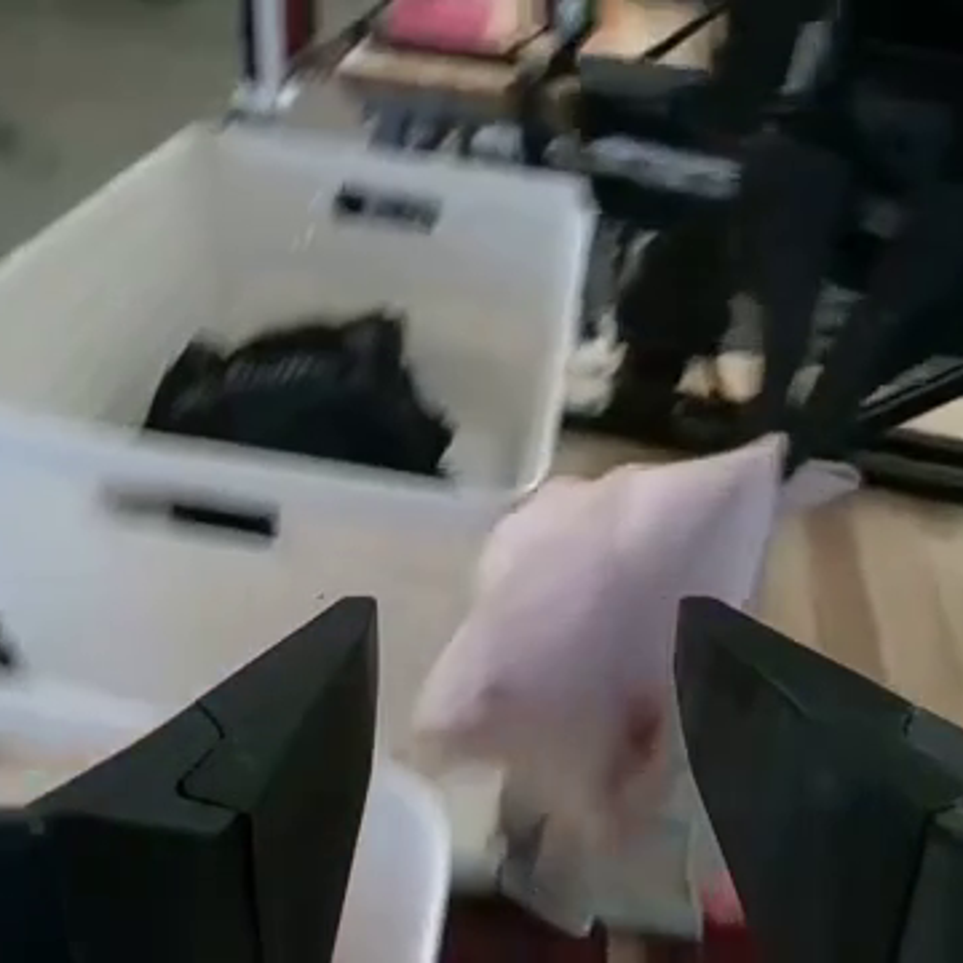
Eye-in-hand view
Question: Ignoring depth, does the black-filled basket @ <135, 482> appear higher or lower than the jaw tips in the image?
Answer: Higher.

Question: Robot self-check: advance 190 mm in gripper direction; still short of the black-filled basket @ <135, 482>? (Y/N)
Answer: Y.

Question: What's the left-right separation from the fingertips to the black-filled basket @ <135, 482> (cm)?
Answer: 15.5 cm to the left.

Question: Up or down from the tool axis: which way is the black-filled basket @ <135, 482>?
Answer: Down.

